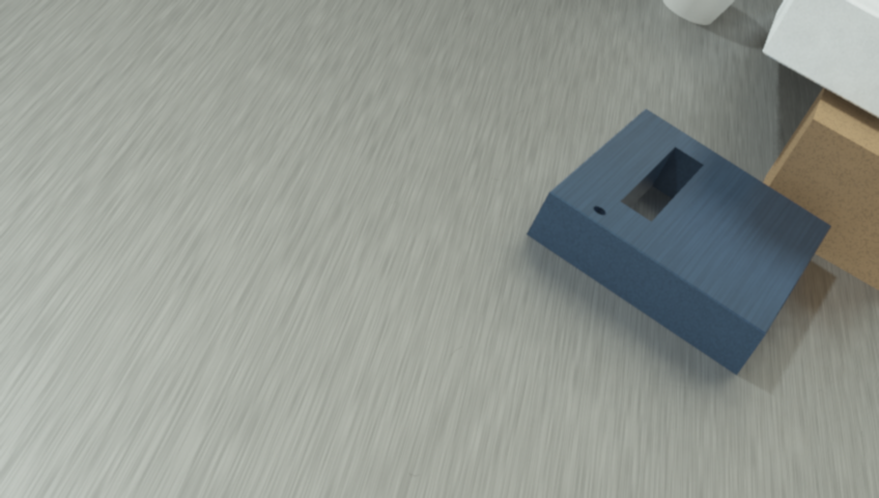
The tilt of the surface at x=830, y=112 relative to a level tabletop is 0°.
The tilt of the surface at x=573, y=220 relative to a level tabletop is 90°.
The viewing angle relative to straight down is 56°.
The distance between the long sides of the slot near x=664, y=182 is 0.013 metres.
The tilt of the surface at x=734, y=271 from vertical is 90°.
